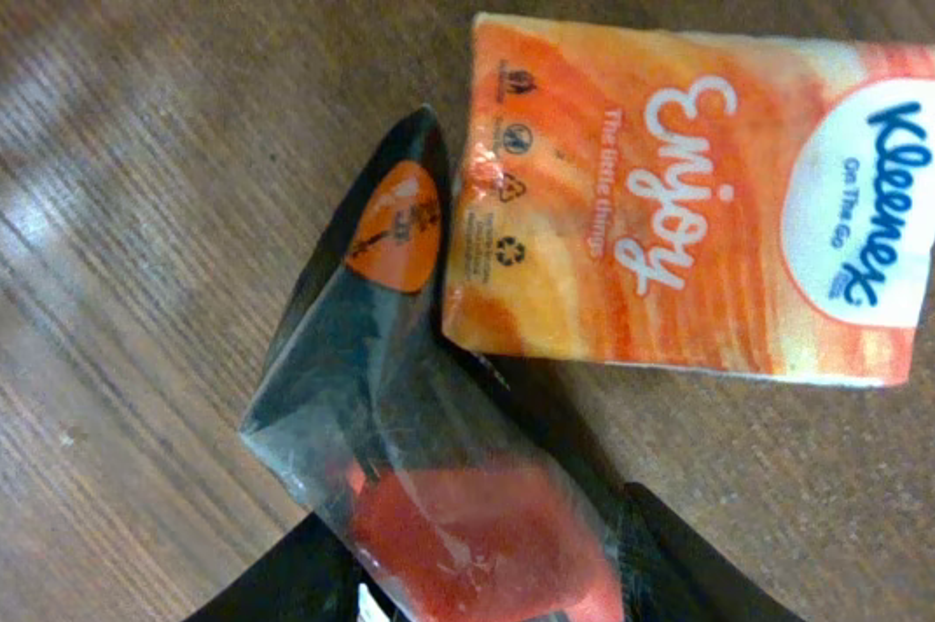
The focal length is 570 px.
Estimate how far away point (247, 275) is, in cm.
12.1
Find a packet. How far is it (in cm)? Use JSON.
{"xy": [708, 172], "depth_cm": 8.0}
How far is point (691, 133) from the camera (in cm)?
7.9
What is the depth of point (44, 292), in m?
0.125
